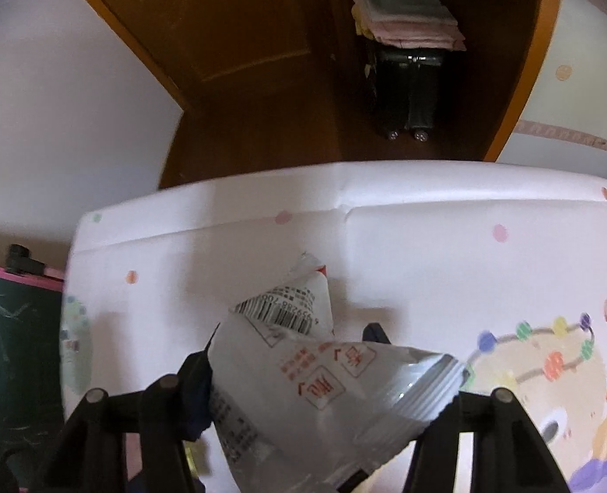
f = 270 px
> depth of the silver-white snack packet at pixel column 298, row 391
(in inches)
2.8
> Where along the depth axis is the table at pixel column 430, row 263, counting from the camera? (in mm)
154
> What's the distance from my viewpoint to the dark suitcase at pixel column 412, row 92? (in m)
0.701
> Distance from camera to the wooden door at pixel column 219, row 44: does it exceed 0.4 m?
yes
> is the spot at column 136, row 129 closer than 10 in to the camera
no
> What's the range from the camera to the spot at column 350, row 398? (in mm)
65
